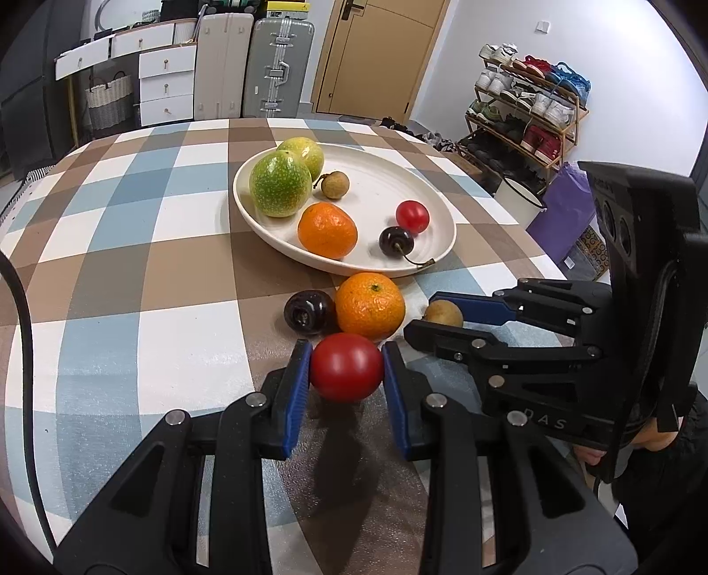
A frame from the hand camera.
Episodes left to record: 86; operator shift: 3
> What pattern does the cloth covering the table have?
It has a checked pattern in white, brown and blue.
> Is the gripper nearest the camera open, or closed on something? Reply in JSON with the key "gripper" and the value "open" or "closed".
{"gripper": "closed"}
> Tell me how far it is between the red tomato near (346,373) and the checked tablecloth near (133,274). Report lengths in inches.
Roughly 6.2 inches.
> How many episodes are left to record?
There are 86 episodes left to record.
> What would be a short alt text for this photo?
Gripper with a tomato near a plate of fruit
